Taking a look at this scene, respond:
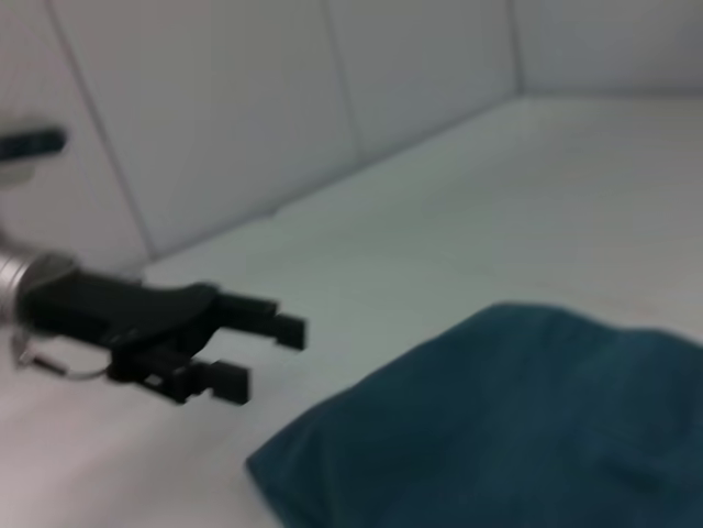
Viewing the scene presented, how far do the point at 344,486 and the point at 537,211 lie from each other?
441 millimetres

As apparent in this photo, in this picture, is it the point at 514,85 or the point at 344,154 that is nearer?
the point at 344,154

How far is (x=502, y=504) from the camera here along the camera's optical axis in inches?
15.53

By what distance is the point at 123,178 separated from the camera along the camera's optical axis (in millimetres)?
910

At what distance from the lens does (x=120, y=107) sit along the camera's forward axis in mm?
884

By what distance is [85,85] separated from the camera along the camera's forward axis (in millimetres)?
853

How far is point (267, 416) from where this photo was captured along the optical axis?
0.53 m

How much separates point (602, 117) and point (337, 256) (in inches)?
20.40

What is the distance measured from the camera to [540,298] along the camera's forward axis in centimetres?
59.1

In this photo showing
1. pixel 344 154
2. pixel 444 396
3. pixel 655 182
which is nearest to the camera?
pixel 444 396

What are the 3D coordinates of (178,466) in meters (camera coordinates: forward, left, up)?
(0.498, 0.133, -0.149)

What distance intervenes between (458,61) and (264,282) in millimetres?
648

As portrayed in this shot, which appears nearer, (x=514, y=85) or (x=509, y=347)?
(x=509, y=347)

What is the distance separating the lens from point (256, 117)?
999 mm

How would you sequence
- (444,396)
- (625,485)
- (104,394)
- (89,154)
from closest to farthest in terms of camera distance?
(625,485)
(444,396)
(104,394)
(89,154)

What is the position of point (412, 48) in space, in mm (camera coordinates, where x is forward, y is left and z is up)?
(1134, -92, 368)

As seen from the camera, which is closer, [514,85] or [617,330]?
[617,330]

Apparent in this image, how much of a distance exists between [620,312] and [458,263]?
189mm

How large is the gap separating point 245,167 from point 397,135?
0.29 metres

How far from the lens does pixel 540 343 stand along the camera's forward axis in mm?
530

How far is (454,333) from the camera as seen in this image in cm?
57.2

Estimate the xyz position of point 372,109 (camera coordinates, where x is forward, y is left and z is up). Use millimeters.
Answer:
(1118, -25, 263)

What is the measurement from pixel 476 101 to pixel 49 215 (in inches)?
30.21
